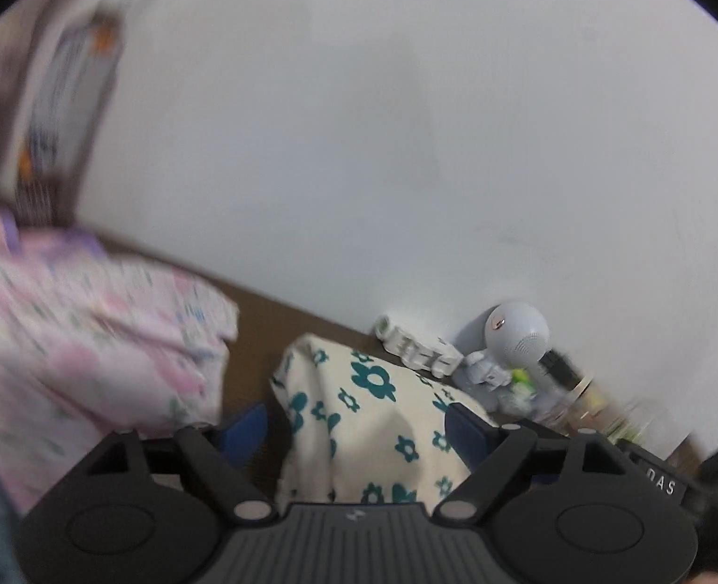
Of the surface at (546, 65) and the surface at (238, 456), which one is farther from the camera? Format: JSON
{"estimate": "surface at (546, 65)"}
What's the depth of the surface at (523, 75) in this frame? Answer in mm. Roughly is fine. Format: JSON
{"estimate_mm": 286}
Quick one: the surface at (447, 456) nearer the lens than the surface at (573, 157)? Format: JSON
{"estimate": true}
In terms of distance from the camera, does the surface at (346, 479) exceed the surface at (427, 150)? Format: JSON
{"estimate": false}
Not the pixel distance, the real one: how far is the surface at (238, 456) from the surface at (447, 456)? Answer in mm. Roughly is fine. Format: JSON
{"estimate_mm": 107}
